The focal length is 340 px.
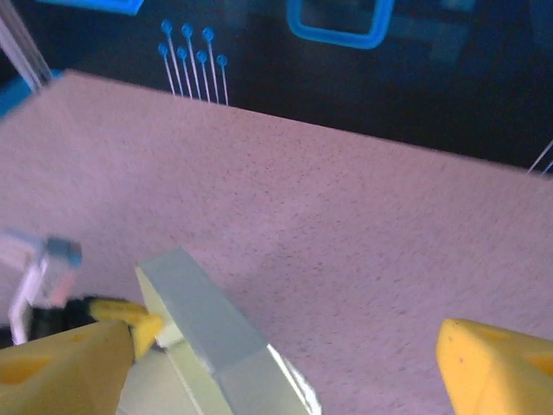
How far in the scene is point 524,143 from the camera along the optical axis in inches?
18.83

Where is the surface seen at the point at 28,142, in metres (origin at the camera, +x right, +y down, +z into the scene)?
(-0.415, -0.115, 0.558)

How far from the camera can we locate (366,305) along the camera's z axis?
1.271 ft

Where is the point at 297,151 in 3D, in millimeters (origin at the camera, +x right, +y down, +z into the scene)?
(32, -94, 539)

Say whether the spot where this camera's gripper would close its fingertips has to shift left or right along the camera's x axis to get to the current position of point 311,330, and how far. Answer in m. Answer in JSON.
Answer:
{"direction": "right", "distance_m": 0.036}

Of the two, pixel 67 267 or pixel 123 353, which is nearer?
pixel 123 353

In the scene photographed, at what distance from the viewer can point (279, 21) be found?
46.7cm

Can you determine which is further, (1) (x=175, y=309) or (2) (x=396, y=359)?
(2) (x=396, y=359)

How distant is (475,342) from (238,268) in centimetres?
35.5

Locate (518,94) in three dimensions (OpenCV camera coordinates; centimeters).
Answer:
(31.1, -15.0, 43.3)

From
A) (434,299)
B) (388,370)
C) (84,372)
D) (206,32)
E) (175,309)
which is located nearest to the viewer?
(84,372)

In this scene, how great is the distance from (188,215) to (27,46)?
0.52 meters

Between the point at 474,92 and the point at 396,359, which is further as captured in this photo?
the point at 474,92

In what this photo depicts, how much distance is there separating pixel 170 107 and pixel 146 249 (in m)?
0.29

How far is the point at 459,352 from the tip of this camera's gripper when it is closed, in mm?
45

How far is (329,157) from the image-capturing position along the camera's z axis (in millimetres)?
530

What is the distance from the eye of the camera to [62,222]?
0.46 meters

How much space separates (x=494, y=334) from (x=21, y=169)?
0.64m

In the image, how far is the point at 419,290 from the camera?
1.303ft

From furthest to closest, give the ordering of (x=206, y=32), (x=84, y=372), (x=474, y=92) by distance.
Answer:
(x=206, y=32) > (x=474, y=92) > (x=84, y=372)

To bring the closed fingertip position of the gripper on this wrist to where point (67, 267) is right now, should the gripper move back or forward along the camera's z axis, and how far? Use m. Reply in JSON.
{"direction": "forward", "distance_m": 0.154}

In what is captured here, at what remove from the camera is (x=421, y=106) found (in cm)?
49.0

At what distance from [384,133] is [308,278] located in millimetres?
283

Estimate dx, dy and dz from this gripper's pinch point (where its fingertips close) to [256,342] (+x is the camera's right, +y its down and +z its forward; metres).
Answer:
(-0.014, 0.044, 0.109)

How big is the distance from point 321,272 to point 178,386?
0.653ft

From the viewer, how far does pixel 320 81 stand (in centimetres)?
51.5

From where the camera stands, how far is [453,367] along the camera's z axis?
86 mm
